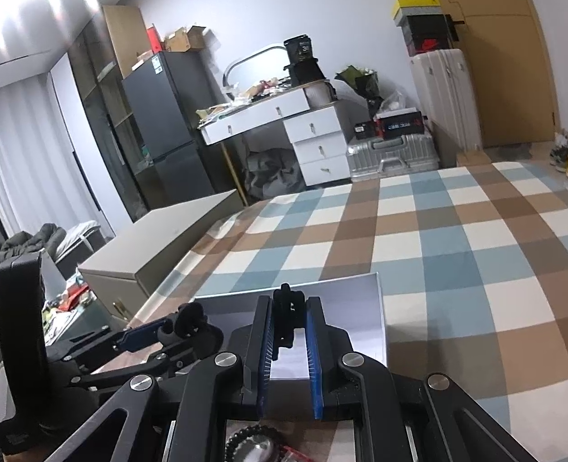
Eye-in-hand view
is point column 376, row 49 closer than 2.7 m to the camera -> Yes
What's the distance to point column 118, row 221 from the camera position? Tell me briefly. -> Its depth is about 2.80 m.
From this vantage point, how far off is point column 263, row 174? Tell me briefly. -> 2.07 m or so.
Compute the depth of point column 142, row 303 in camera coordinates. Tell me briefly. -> Roughly 0.51 m.
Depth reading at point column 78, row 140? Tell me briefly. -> Estimated at 2.36 m.
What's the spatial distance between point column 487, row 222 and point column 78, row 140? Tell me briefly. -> roughly 3.44 m
